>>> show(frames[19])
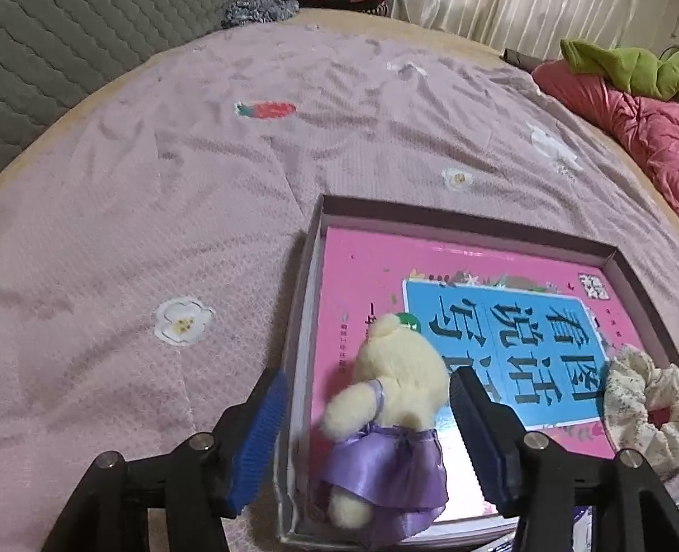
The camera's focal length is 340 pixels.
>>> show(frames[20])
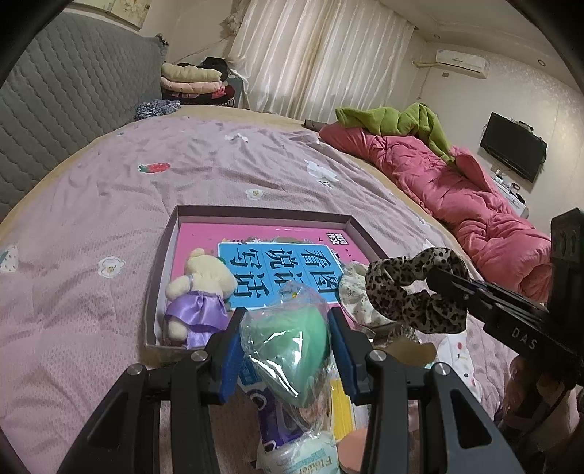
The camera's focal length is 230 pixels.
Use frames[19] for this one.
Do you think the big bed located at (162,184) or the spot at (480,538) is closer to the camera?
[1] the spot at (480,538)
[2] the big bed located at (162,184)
1
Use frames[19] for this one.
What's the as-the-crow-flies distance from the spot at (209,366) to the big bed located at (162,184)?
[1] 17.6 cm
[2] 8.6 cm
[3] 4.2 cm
1
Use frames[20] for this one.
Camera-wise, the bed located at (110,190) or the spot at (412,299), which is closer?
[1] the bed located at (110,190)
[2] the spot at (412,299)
2
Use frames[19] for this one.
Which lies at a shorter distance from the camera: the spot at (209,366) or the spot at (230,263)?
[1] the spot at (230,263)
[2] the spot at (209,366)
2
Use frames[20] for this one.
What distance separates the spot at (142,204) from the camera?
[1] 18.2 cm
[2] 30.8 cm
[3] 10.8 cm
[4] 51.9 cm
2
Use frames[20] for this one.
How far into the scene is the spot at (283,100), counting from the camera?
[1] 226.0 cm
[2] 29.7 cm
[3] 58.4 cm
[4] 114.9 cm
1
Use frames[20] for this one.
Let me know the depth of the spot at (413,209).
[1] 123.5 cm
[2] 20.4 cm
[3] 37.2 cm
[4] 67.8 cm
4
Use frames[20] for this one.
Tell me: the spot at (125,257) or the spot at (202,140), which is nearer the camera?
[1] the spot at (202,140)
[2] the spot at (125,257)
2
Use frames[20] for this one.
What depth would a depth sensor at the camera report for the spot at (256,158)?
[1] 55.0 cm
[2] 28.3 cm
1
